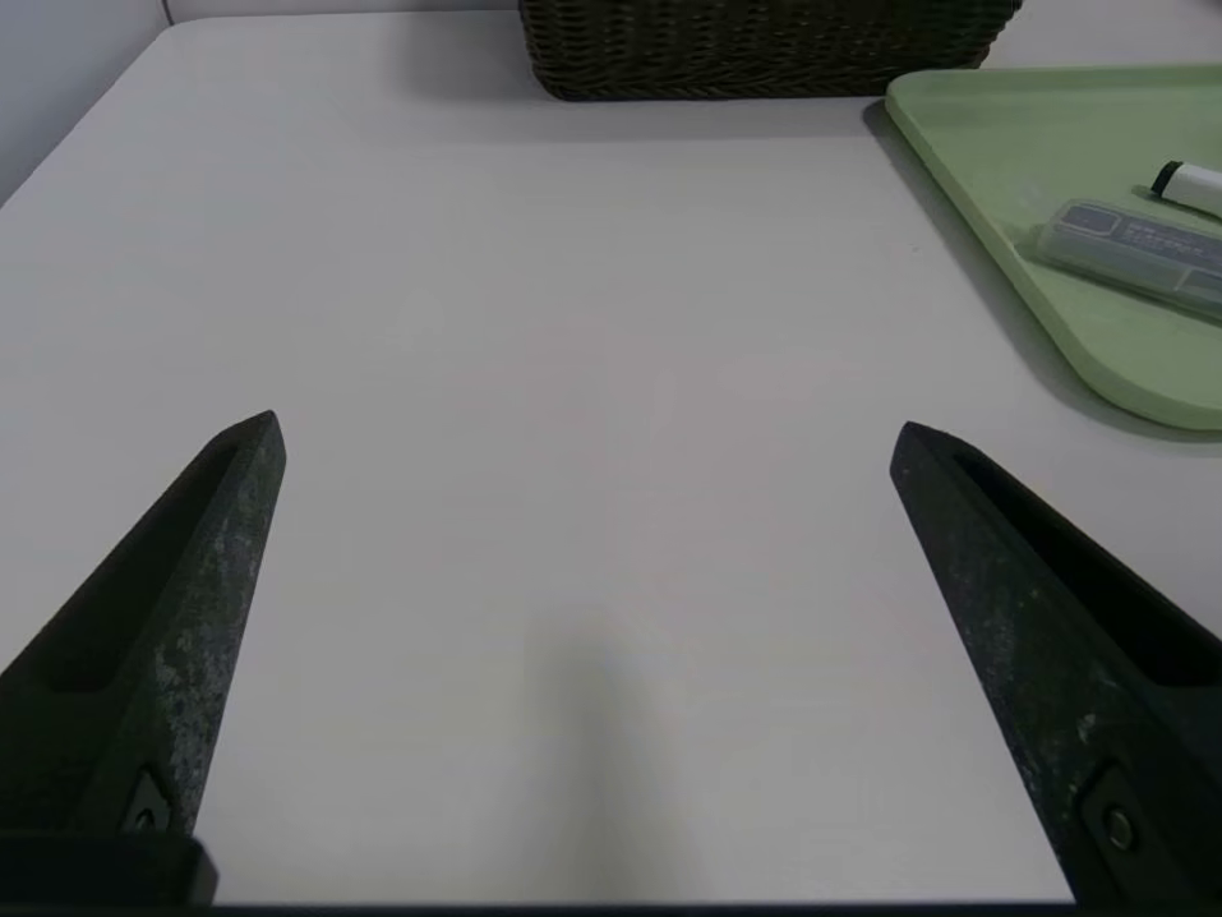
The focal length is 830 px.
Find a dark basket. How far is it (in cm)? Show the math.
Pixel: (617, 49)
Endpoints: (529, 49), (987, 49)
Span in pixels = 987 − 529 = 458 px
Physical span ≈ 23.4 cm
Distance from the camera = focal length × physical span ÷ span in pixels = 830 × 23.4 ÷ 458 = 42.4 cm
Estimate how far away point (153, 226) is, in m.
0.361
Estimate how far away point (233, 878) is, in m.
0.168
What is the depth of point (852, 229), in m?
0.341
